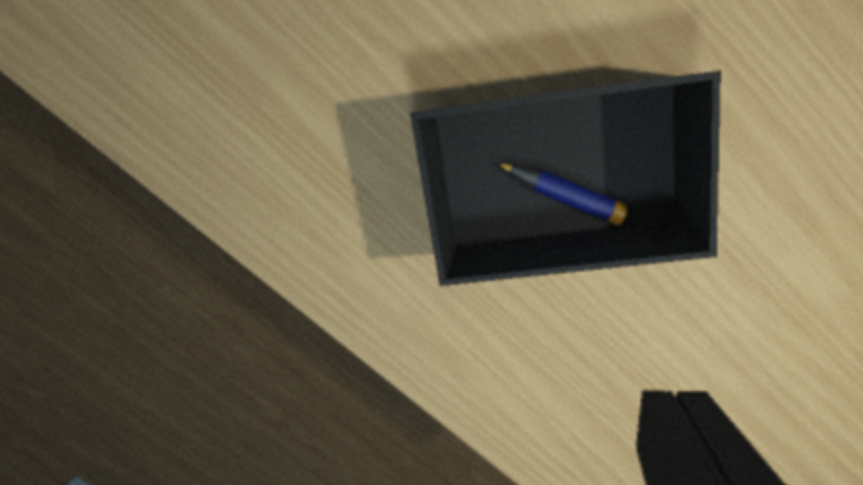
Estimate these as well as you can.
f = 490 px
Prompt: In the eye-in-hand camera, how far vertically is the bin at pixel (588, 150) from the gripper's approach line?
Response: Up by 1.5 cm.

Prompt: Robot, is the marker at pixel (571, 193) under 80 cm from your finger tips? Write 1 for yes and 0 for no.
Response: 1

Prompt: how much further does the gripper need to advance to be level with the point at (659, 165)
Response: Approx. 33.0 cm.

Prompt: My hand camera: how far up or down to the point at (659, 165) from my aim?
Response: Up by 0.3 cm.

